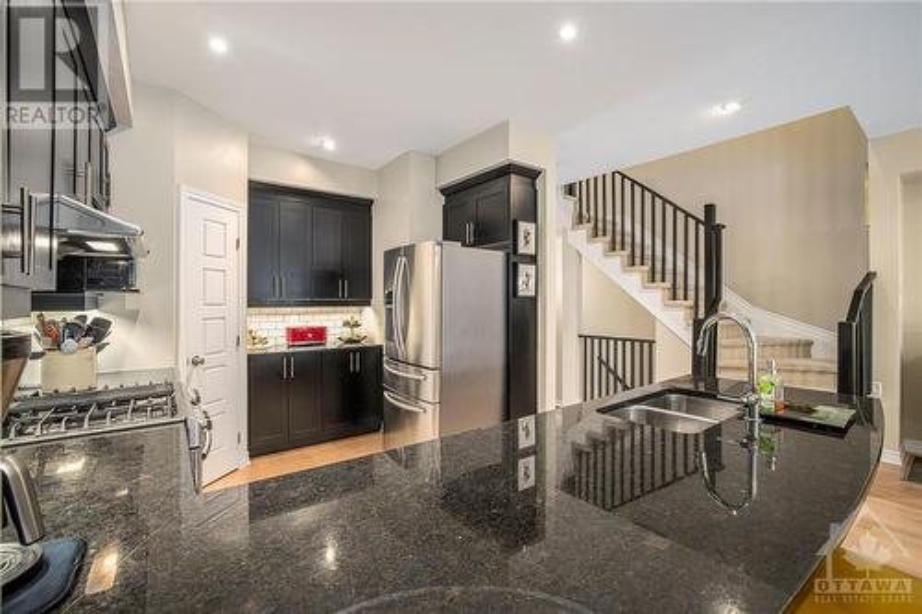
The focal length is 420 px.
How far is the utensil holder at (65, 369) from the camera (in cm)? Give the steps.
Edge pixels: (41, 369), (97, 369)
True size ≈ 26.2 cm
Size in the image = 97 - 41 = 56 px
Distance from the camera = focal length × true size / size in the image = 420 × 26.2 / 56 = 196.5 cm
